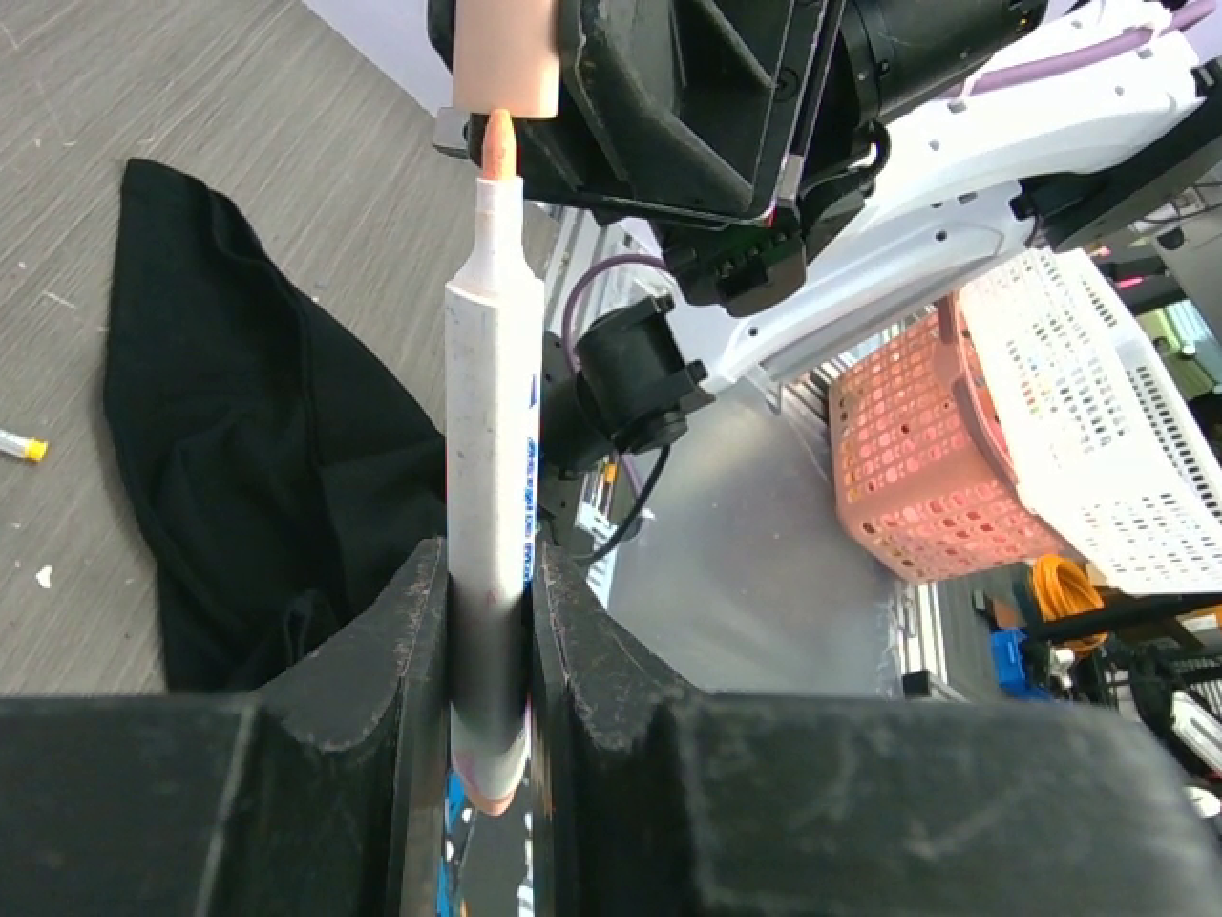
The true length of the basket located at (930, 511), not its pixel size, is 247 mm.
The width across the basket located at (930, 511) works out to 174 mm.
